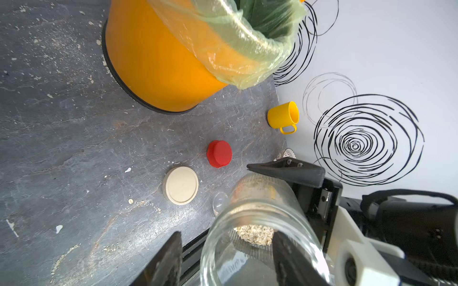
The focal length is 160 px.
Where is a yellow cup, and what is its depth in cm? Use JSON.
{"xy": [283, 114], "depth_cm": 58.9}
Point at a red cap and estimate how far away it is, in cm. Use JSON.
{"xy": [218, 151], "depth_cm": 42.2}
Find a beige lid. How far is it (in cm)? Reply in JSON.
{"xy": [180, 184], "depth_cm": 35.4}
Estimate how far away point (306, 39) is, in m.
0.655
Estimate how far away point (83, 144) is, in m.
0.267
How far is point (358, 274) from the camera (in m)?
0.106
